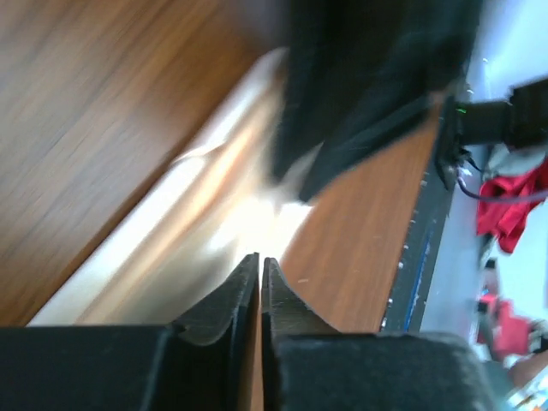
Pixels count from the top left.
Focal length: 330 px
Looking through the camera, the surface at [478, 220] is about 0.729 m away.
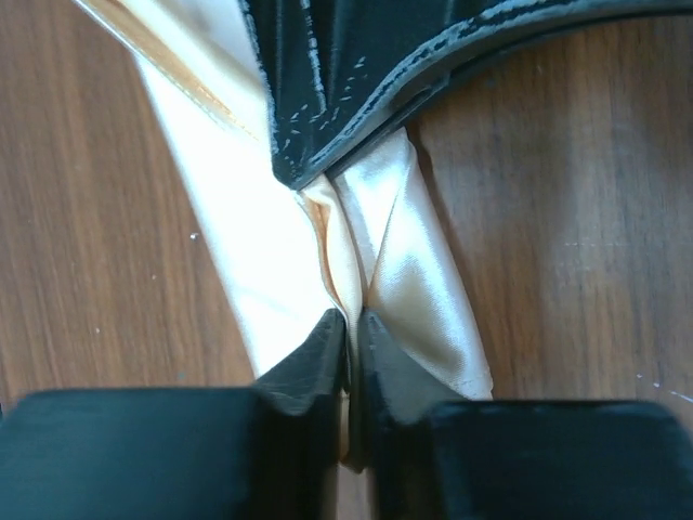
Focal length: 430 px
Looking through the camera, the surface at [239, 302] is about 0.175 m away.
